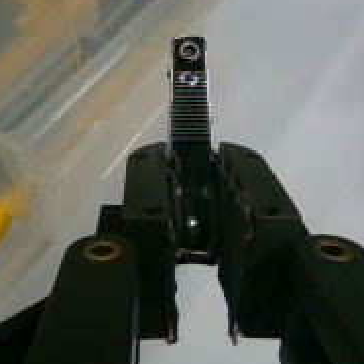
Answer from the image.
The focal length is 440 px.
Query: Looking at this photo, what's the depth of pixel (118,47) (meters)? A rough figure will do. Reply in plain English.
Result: 0.13 m from the camera.
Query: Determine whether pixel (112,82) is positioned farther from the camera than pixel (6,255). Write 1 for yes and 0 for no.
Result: 0
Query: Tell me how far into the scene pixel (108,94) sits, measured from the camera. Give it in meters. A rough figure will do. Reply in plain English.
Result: About 0.13 m from the camera.
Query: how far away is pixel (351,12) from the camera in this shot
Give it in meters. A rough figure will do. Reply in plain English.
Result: The depth is 0.43 m.
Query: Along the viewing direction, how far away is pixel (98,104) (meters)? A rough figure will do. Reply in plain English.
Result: I'd estimate 0.12 m.
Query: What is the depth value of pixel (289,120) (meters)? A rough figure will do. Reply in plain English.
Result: Depth: 0.36 m.
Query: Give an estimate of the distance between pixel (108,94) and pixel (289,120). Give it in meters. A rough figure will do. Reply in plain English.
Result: Roughly 0.26 m.
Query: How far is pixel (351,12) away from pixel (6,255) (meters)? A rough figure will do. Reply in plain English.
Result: The distance is about 0.38 m.
